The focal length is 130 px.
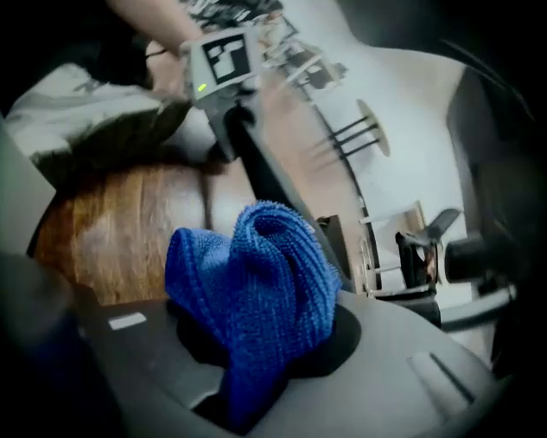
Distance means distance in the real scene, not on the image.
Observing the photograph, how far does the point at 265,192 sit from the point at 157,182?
167 millimetres

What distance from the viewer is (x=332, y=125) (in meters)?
2.104

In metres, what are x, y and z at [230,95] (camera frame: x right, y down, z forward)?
(-0.059, -0.171, 0.133)

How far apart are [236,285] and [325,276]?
4.6 centimetres

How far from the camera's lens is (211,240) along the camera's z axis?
0.081m

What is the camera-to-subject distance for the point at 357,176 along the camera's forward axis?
2105 mm

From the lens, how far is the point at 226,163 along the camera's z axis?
0.857ft

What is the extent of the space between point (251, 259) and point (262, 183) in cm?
11.1

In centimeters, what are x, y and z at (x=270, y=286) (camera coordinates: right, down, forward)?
(-0.2, 3.4, 6.1)

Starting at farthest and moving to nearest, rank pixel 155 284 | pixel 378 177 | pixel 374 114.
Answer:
pixel 378 177 > pixel 374 114 > pixel 155 284

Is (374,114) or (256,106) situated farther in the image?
(374,114)

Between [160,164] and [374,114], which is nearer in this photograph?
[160,164]

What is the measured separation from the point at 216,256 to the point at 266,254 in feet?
0.106

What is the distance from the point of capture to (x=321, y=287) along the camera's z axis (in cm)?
6.1

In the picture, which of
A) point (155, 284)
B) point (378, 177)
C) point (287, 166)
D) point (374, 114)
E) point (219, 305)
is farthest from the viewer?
point (378, 177)

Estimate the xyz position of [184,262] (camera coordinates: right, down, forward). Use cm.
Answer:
(-4.8, 2.4, 6.1)

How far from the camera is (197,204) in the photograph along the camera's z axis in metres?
0.194

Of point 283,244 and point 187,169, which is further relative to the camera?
point 187,169

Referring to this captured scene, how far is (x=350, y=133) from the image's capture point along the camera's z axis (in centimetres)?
186.3

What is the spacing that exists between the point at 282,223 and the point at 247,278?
0.112 feet

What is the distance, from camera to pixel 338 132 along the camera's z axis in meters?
1.977

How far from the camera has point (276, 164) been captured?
16.1cm

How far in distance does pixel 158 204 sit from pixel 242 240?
17.3cm
